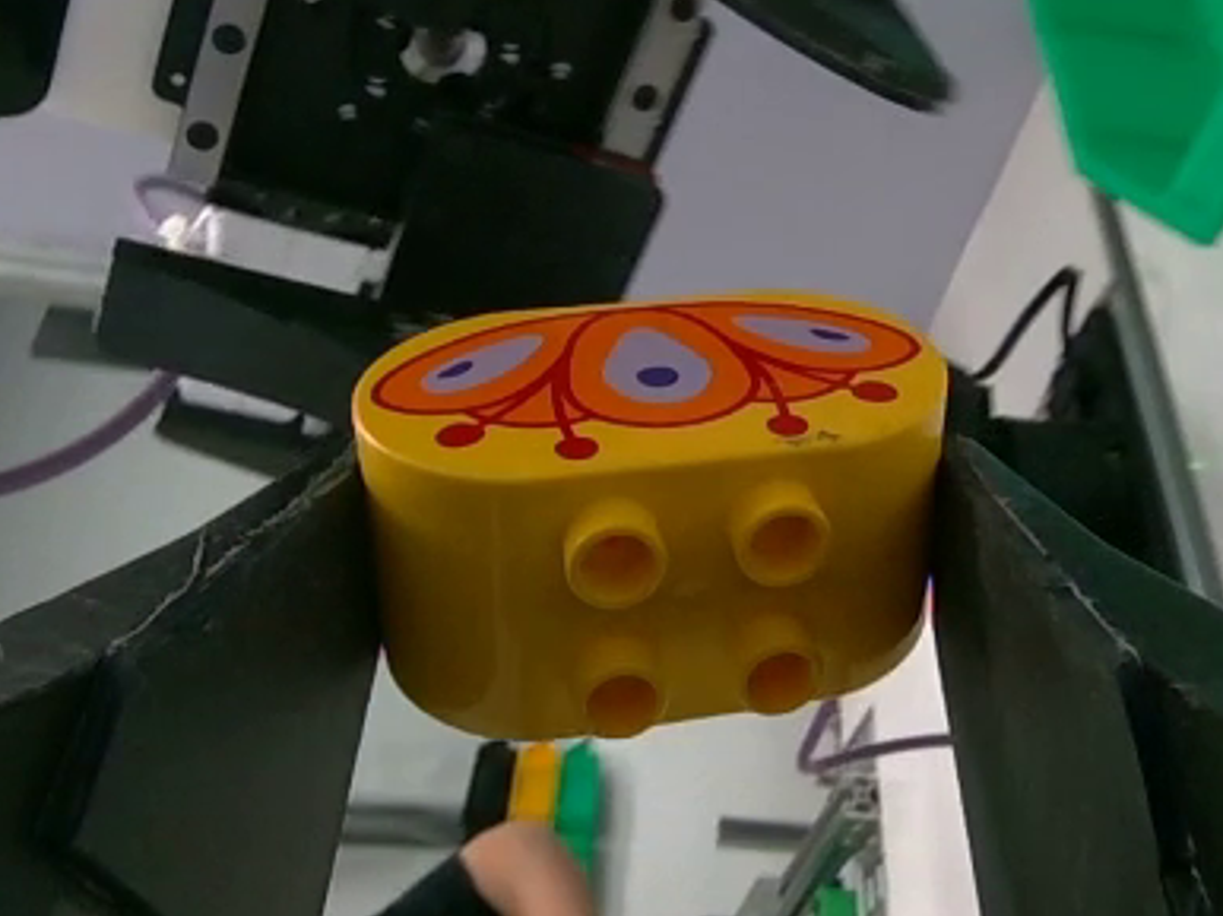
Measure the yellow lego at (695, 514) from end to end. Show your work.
Physical size ≈ 5.6 cm
Edge pixels: (373, 539), (929, 497)
Size in the image = √((929 - 373)² + (539 - 497)²) = 558 px
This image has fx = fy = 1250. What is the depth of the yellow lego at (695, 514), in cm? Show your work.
Depth = focal length × physical size / size in the image = 1250 × 5.6 / 558 = 12.5 cm
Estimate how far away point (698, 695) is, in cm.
12.4
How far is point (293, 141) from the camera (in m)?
0.240
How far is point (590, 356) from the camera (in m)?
0.139
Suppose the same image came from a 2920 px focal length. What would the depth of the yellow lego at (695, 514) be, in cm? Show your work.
Depth = focal length × physical size / size in the image = 2920 × 5.6 / 558 = 29.3 cm
